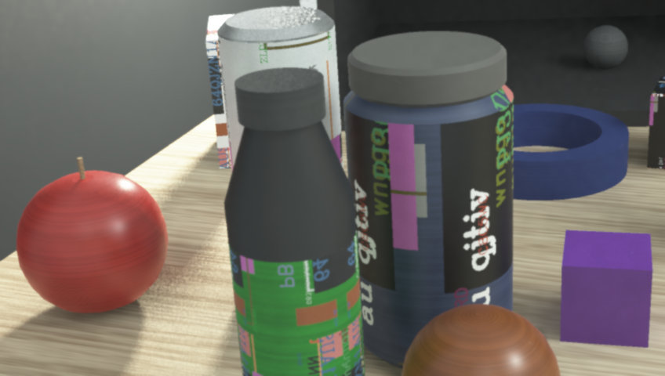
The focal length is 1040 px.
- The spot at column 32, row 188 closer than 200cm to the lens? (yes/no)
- yes
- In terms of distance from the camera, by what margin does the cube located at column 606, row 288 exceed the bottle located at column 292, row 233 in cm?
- 9.2cm
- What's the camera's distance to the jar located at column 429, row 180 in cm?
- 39.6cm
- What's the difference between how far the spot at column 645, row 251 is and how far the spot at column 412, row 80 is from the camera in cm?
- 6.1cm
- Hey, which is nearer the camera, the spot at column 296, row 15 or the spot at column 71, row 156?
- the spot at column 296, row 15
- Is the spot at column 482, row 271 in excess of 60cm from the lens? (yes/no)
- no
